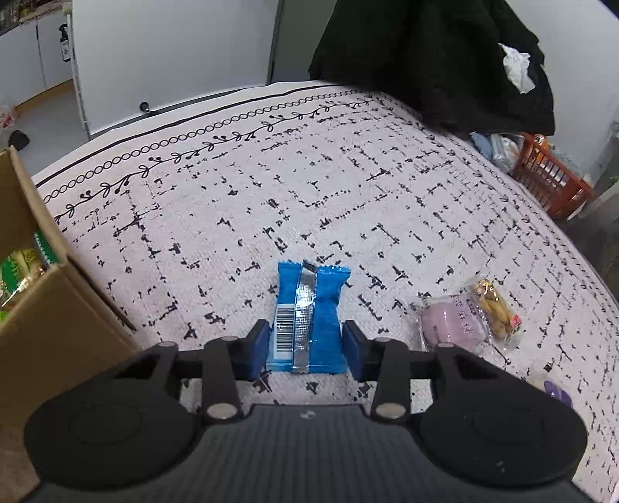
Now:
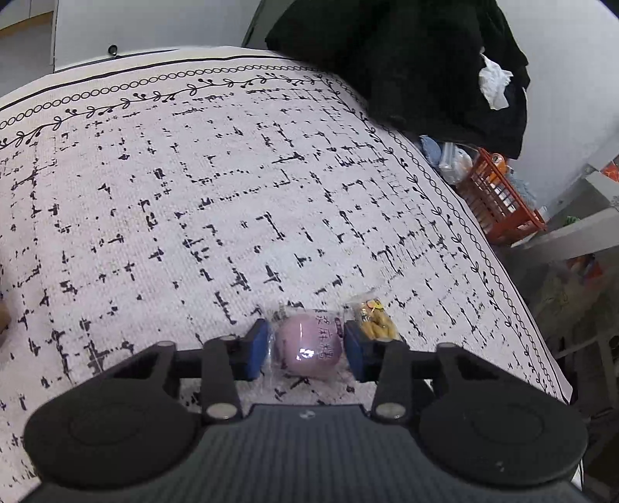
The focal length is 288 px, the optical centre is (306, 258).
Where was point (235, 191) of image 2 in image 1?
[346, 209]
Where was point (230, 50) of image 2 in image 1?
[283, 86]
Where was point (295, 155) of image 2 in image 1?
[382, 171]
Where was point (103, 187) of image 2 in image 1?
[222, 221]
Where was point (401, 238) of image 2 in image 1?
[485, 227]
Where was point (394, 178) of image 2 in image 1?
[464, 177]
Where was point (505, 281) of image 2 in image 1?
[573, 249]
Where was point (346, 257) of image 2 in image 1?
[450, 250]
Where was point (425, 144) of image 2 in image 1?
[476, 140]
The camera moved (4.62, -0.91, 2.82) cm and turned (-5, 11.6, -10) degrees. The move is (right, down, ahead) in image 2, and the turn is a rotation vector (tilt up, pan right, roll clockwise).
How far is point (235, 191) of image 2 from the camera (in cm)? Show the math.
Same point in image 1: (346, 209)
Lens distortion: small
Without the rotation = (346, 209) rotated by (5, -11.6, 10) degrees = (298, 186)
Parallax in x = 298 - 235 = 63 px
Pixels from centre = 298 - 306 = -8 px
Depth = (focal length · move right - pixels from centre · move ahead) / parallax = (288 · 4.62 - (-8) · 2.82) / 63 = (1330.56 - (-22.56)) / 63 = 1353.12 / 63 = 21.5 cm
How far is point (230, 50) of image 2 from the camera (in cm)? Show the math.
Same point in image 1: (283, 86)
Lens distortion: too large to triangulate
Estimated depth ≈ 30.4 cm
